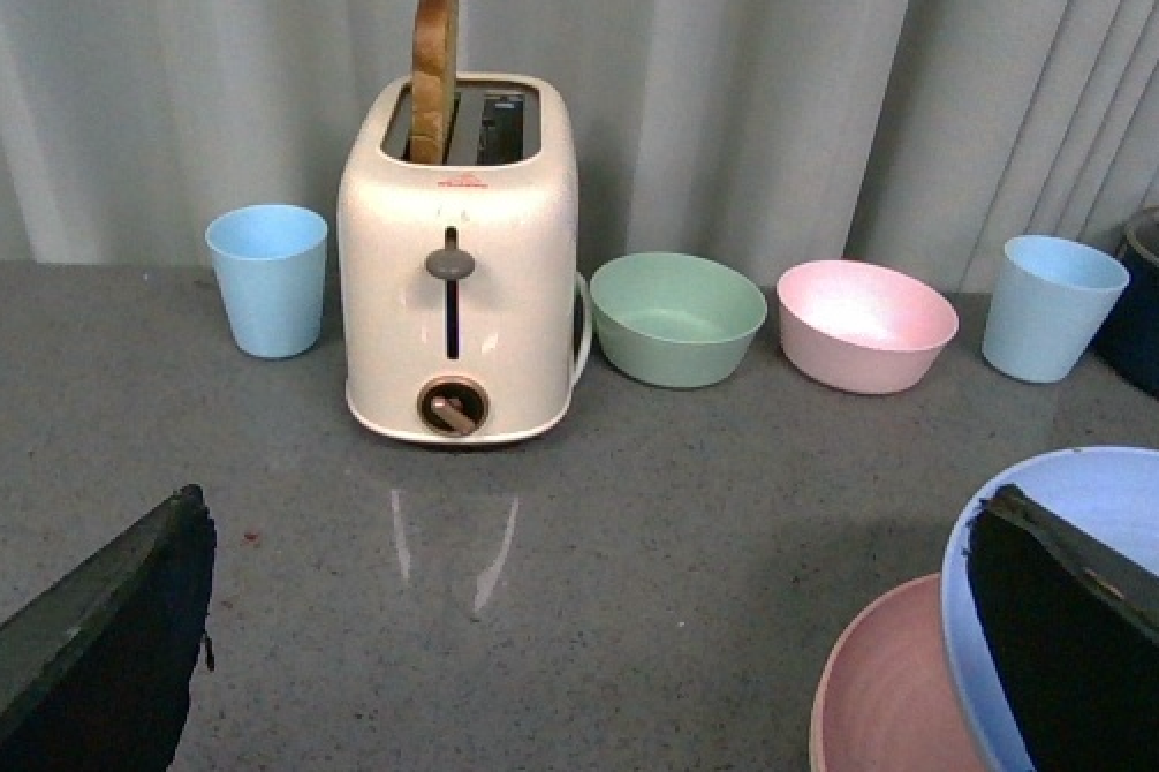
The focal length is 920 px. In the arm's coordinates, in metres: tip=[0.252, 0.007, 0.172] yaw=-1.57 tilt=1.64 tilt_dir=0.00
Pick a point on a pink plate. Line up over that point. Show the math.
Pink plate: pixel (899, 731)
Spot straight below the gripper: below the image
Offset right in the image ≈ 0.165 m
Offset up in the image ≈ 0.186 m
Image right, in the arm's axes = (cos(yaw), sin(yaw)) = (cos(-1.57), sin(-1.57)) = (0.001, -1.000)
Image up, in the arm's axes = (-sin(yaw), cos(yaw)) = (1.000, 0.001)
Move = offset right × image right + offset up × image up = 0.165 × (0.001, -1.000) + 0.186 × (1.000, 0.001) = (0.186, -0.165) m
Target = tip + move = (0.252, 0.007) + (0.186, -0.165) = (0.438, -0.158) m
Length of the move = √(0.186² + (-0.165)²) = 0.249 m
Lined up to begin with (within 0.02 m)? 0.249 ≥ 0.02, so no
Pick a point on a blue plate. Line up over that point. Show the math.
Blue plate: pixel (1130, 524)
Spot straight below the gripper: below the image
Offset right in the image ≈ 0.237 m
Offset up in the image ≈ 0.197 m
Image right, in the arm's axes = (cos(yaw), sin(yaw)) = (cos(-1.57), sin(-1.57)) = (0.001, -1.000)
Image up, in the arm's axes = (-sin(yaw), cos(yaw)) = (1.000, 0.001)
Move = offset right × image right + offset up × image up = 0.237 × (0.001, -1.000) + 0.197 × (1.000, 0.001) = (0.197, -0.237) m
Target = tip + move = (0.252, 0.007) + (0.197, -0.237) = (0.449, -0.230) m
Length of the move = √(0.197² + (-0.237)²) = 0.308 m
Lined up to begin with (within 0.02 m)? 0.308 ≥ 0.02, so no
